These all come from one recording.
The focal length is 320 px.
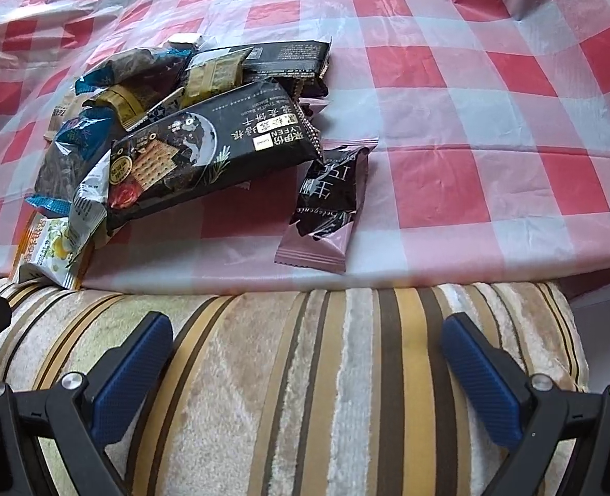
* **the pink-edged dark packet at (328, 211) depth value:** 6.2 in
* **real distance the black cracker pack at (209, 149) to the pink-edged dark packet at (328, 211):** 2.8 in
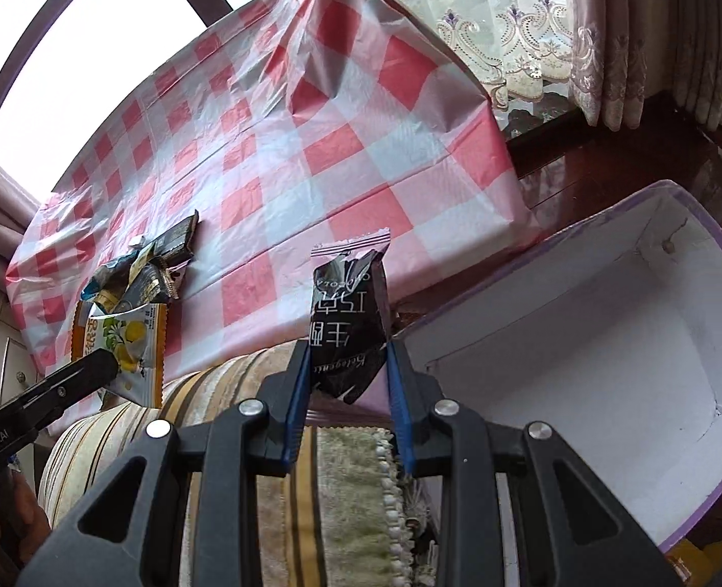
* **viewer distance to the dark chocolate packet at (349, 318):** 4.6 in
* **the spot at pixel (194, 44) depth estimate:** 16.2 in
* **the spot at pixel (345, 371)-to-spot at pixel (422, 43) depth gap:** 3.6 in
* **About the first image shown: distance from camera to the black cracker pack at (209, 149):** 6.1 in
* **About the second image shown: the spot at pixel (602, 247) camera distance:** 8.7 in
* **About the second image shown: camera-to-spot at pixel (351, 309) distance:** 4.6 in
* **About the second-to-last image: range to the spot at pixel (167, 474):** 2.9 in
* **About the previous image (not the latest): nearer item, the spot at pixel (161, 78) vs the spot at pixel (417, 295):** the spot at pixel (417, 295)
